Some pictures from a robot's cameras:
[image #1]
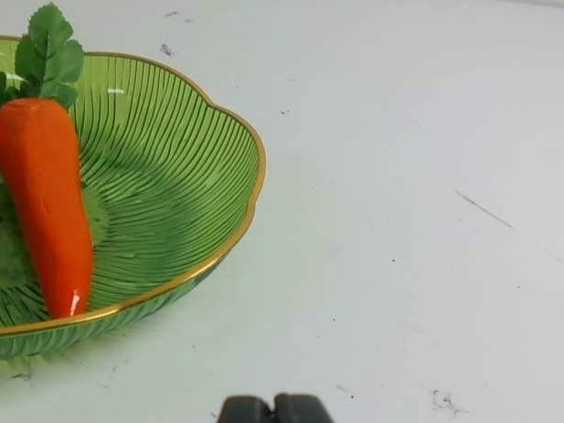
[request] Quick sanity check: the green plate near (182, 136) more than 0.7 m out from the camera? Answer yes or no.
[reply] No
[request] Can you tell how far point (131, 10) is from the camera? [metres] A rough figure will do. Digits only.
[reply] 0.63
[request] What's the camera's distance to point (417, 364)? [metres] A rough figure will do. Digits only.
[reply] 0.35
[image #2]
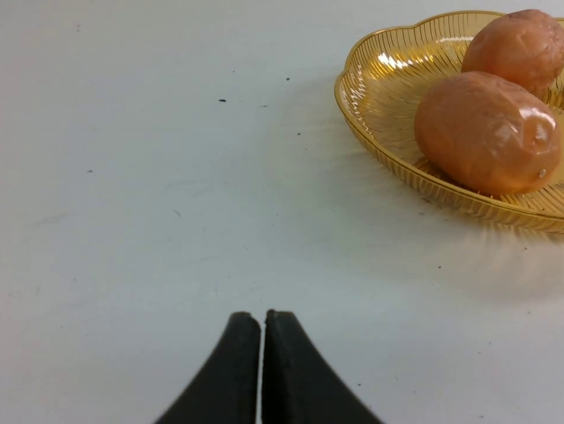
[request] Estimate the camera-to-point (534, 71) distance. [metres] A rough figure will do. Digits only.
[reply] 0.36
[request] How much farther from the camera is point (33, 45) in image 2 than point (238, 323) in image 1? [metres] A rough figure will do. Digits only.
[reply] 0.14
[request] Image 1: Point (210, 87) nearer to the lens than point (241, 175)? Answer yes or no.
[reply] No
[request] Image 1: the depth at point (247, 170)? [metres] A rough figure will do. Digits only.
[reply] 0.39
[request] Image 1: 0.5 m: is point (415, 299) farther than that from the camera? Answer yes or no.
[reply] No
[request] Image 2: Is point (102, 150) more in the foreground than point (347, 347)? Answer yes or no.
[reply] No
